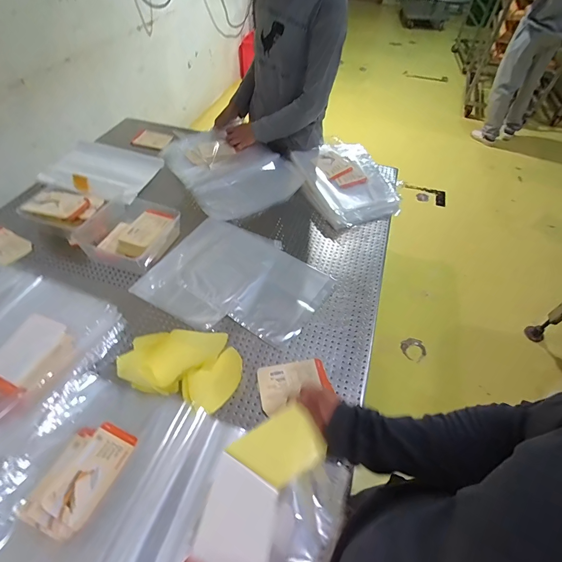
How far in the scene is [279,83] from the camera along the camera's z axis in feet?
3.473

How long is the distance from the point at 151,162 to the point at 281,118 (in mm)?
445

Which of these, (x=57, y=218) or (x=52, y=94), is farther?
(x=52, y=94)

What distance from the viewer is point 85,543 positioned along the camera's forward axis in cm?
44.5

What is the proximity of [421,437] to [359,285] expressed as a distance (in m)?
0.413

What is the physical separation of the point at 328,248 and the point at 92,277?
592mm

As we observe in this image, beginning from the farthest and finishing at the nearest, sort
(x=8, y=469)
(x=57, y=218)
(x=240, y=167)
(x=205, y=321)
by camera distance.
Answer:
(x=240, y=167)
(x=57, y=218)
(x=205, y=321)
(x=8, y=469)

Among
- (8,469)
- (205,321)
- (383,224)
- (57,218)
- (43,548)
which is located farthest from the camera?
(383,224)

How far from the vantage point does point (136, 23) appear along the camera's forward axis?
193.4 cm

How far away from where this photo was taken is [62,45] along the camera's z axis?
5.333 ft

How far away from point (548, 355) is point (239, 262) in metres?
1.651

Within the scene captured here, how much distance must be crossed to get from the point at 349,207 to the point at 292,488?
27.64 inches

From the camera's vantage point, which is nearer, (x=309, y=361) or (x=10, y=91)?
(x=309, y=361)

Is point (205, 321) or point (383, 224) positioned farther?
point (383, 224)

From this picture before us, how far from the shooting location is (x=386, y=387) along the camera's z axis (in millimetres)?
1595

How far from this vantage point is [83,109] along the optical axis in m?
1.819

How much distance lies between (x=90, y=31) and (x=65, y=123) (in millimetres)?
503

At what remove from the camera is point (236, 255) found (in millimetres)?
825

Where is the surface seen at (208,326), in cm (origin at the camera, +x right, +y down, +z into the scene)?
(-15.5, 9.8, 69.4)

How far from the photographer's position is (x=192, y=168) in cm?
105.6

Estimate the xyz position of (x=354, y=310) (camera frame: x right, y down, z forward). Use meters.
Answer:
(0.165, 0.066, 0.732)

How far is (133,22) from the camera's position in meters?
1.910

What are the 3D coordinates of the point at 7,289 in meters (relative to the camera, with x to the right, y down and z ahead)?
(-0.612, 0.020, 0.726)
